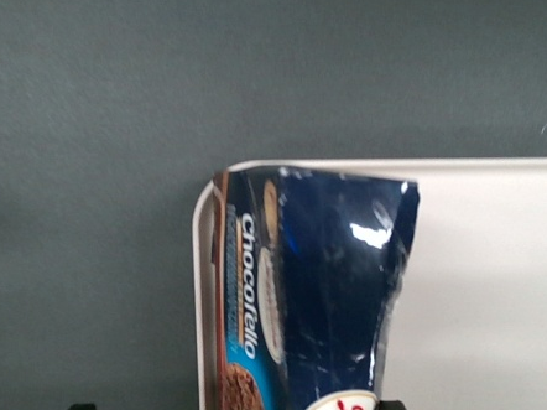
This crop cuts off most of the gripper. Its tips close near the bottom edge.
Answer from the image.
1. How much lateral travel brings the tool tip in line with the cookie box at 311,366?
24 mm to the right
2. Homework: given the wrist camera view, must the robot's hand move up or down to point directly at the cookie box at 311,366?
Up
